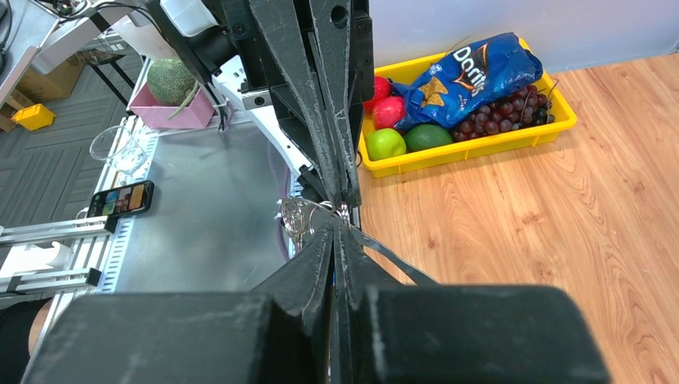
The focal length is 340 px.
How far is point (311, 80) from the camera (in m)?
0.15
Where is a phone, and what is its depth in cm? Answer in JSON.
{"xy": [118, 202], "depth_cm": 72.7}
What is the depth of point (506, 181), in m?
0.61
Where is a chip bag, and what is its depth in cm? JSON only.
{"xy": [488, 68], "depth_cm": 61.1}
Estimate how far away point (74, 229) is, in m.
0.70
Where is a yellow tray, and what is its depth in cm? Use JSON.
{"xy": [403, 71], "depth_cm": 73.7}
